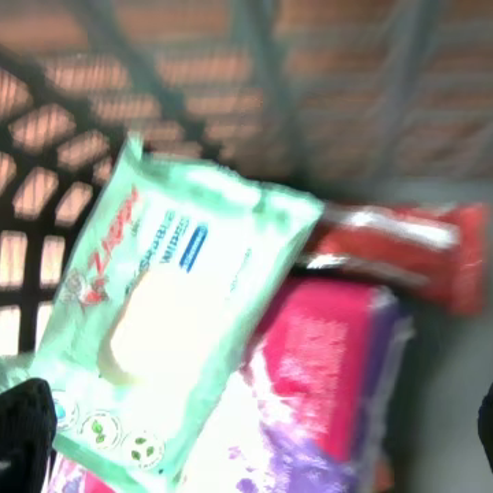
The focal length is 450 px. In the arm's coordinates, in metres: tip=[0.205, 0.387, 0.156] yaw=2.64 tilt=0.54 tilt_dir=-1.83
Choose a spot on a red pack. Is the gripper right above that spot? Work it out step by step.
Red pack: at (414, 254)
Going straight down, the gripper lands at: (301, 329)
Gap right in the image ≈ 0.054 m
Gap up in the image ≈ 0.039 m
Image right, in the arm's axes = (cos(yaw), sin(yaw)) = (cos(2.64), sin(2.64)) = (-0.877, 0.481)
Image up, in the arm's axes = (-sin(yaw), cos(yaw)) = (-0.481, -0.877)
Move = gap right · image right + gap up · image up = 0.054 · (-0.877, 0.481) + 0.039 · (-0.481, -0.877) = (-0.066, -0.008) m
Goal = tip + move = (0.205, 0.387) + (-0.066, -0.008) = (0.139, 0.379) m
Length of the move = √((-0.066)² + (-0.008)²) = 0.066 m
Lined up (within 0.02 m)? 0.066 ≥ 0.02, so no
